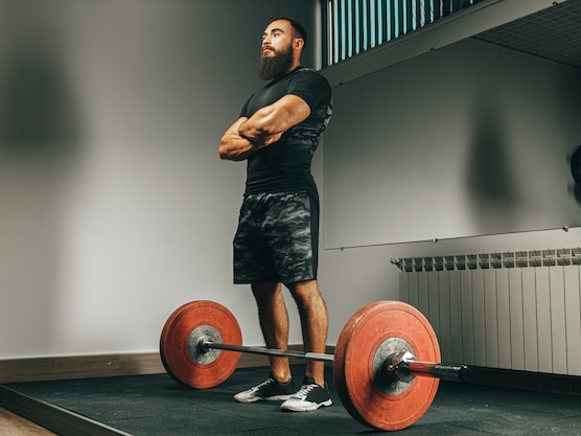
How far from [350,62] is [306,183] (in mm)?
1659

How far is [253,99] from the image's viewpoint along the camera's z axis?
8.68 feet

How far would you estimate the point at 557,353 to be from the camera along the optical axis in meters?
2.77

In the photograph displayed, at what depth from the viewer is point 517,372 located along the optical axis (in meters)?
3.10

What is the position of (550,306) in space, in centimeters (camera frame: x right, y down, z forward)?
(102, 35, 280)

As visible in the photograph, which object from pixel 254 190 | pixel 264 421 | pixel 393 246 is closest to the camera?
pixel 264 421

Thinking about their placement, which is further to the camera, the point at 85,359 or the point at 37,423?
the point at 85,359

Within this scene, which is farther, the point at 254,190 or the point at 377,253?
the point at 377,253

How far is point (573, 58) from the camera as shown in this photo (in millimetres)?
2927

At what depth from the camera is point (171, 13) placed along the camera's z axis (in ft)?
12.8

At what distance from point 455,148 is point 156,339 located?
1.78 metres

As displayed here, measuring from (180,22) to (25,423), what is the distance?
2.24m

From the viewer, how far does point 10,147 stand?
339 centimetres

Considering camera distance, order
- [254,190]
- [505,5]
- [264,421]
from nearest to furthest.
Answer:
1. [264,421]
2. [254,190]
3. [505,5]

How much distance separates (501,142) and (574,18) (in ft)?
1.91

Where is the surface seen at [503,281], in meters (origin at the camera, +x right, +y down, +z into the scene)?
(0.89, 0.27, 2.99)

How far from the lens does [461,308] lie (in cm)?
316

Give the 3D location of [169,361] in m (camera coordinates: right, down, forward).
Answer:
(-0.48, 0.57, 2.87)

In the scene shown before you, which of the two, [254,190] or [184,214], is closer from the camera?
[254,190]

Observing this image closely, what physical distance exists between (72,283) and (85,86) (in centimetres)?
99

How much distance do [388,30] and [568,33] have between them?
103 cm

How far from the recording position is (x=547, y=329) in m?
2.82

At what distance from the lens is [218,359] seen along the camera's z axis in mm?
2976
